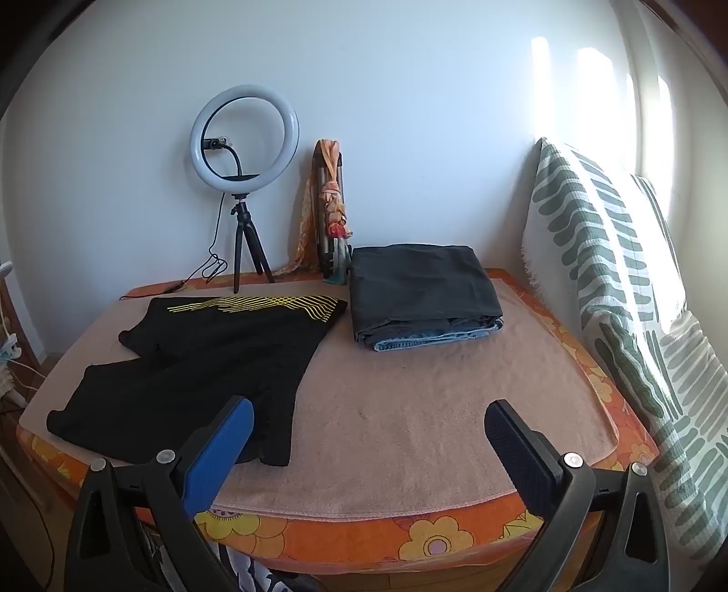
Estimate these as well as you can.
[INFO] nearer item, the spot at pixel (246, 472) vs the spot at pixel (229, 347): The spot at pixel (246, 472)
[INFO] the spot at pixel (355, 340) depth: 0.414 m
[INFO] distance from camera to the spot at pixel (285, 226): 0.659 m
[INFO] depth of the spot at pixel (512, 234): 0.702 m
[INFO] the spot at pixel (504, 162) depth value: 0.591 m
